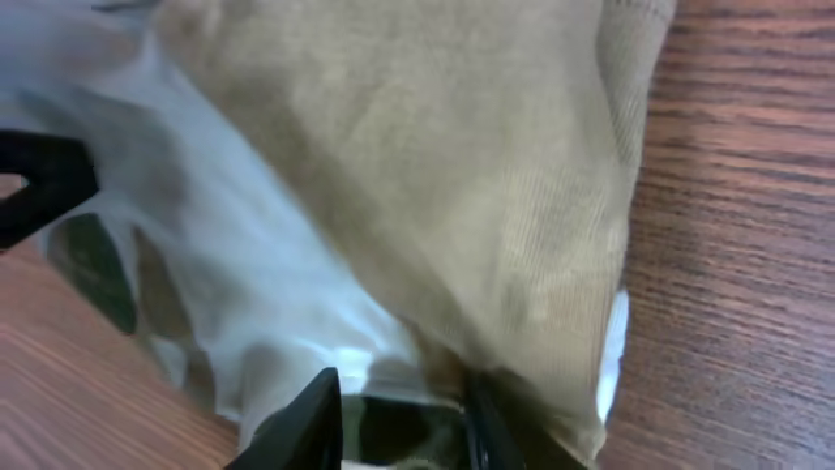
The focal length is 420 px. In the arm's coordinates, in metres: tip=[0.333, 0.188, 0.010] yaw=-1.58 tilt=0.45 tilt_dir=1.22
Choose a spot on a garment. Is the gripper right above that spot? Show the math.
Garment: at (381, 236)
Where the gripper would land: (430, 364)
Error right in the picture ~ -0.012 m
Error up in the picture ~ 0.031 m
Picture right, in the arm's axes = (cos(yaw), sin(yaw)) = (cos(-1.58), sin(-1.58)) = (-0.009, -1.000)
Picture up, in the arm's axes = (-sin(yaw), cos(yaw)) = (1.000, -0.009)
Move = error right * picture right + error up * picture up = -0.012 * (-0.009, -1.000) + 0.031 * (1.000, -0.009) = (0.031, 0.012) m
Target = tip + move = (0.333, 0.188) + (0.031, 0.012) = (0.364, 0.200) m
Length of the move = sqrt(0.031**2 + 0.012**2) = 0.033 m
Lined up (within 0.02 m)? 0.033 >= 0.02, so no
